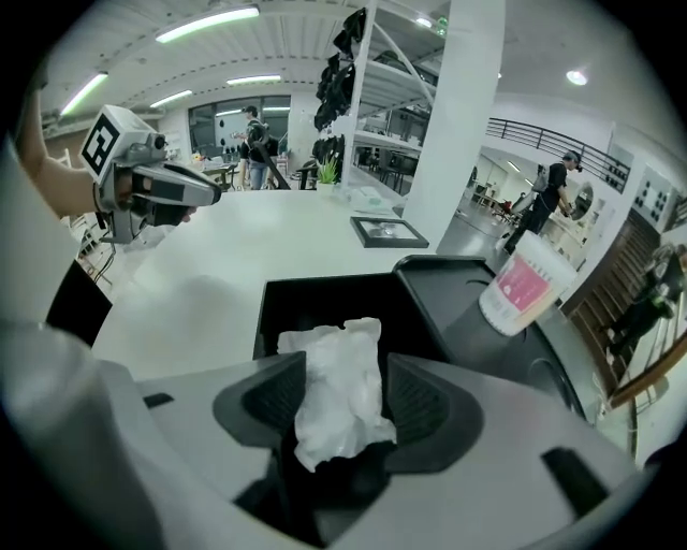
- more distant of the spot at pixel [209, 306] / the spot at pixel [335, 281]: the spot at pixel [209, 306]
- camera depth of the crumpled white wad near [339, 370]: 4in
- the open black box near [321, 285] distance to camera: 6in
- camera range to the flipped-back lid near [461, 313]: 5in
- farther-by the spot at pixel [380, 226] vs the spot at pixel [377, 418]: 11in
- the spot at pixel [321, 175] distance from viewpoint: 18in
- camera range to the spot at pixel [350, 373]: 4in
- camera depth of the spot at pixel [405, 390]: 3in
